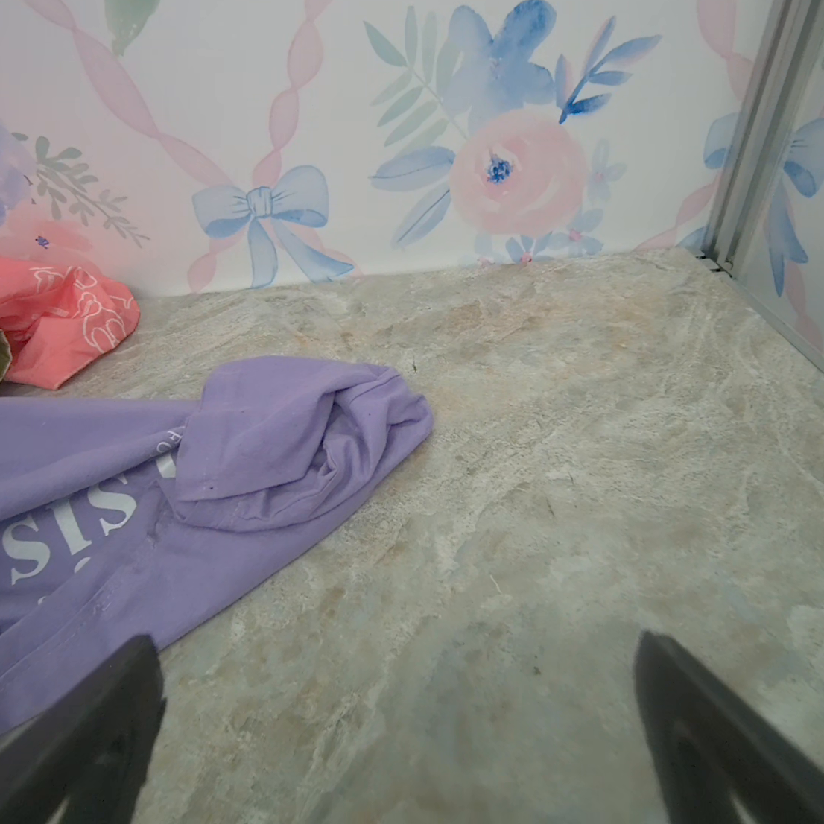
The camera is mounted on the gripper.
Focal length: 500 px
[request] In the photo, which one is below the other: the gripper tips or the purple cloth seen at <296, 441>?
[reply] the gripper tips
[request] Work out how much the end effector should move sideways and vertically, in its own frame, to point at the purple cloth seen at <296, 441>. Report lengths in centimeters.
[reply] left: 6 cm, down: 8 cm
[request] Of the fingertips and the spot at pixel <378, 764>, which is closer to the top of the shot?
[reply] the fingertips
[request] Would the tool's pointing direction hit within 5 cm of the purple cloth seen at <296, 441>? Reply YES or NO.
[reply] NO
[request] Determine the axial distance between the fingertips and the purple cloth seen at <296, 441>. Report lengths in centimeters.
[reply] 19 cm
